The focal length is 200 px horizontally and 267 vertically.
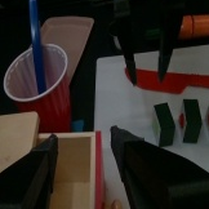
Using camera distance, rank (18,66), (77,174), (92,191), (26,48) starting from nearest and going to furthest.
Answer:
(92,191)
(77,174)
(18,66)
(26,48)

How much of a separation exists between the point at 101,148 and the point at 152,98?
0.16 m

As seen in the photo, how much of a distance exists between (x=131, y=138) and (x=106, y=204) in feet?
0.36

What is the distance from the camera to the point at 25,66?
299mm

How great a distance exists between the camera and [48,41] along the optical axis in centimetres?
48.3

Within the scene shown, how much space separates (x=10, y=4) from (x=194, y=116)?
609 mm

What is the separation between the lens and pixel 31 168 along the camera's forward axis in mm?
91

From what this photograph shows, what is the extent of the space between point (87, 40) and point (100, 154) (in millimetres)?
287

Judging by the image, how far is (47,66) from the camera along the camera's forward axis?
31.0 centimetres

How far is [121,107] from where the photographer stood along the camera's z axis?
0.34m

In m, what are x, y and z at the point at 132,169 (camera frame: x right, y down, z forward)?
(0.015, 0.027, 0.110)

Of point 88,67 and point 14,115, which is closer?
point 14,115

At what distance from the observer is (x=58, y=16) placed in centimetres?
54.5

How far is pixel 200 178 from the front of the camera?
80 millimetres

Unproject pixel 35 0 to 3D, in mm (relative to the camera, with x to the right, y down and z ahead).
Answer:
(-100, -113, 280)

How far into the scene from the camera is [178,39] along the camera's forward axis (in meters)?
0.42

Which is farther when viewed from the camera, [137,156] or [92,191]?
[92,191]
